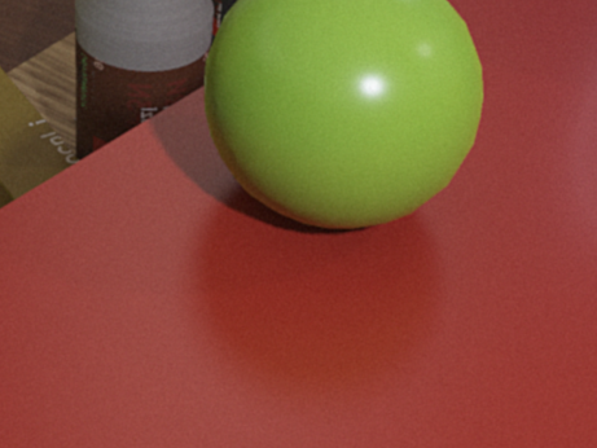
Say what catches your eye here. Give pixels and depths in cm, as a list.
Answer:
- bottle [137, 26]: 56.8 cm

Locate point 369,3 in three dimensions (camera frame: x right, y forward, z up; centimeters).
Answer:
(1.6, 27.3, 5.0)

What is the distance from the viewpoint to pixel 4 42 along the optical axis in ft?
2.50

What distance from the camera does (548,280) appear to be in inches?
11.92

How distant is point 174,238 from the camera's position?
29.9 centimetres

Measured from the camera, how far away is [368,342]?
0.28 metres

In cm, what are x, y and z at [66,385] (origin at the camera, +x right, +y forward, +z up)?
(-4.9, 26.1, -3.4)

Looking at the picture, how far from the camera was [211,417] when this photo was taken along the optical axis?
0.26 m

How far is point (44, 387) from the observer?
0.26 meters

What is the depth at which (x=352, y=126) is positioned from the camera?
0.27 metres

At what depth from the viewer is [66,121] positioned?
2.320 feet

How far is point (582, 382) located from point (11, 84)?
0.46 metres
